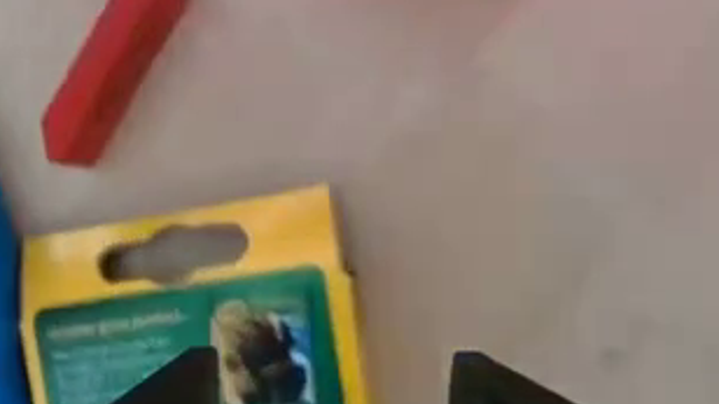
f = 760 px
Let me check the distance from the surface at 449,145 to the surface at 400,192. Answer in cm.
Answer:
1.4 cm
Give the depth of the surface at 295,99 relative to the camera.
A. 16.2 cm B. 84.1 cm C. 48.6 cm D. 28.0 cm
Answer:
A.
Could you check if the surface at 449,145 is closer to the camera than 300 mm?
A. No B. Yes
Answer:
B.
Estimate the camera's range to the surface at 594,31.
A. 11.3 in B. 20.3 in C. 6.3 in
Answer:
C.
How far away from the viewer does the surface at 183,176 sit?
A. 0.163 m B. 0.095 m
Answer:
A.
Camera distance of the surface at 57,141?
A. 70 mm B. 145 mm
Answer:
B.
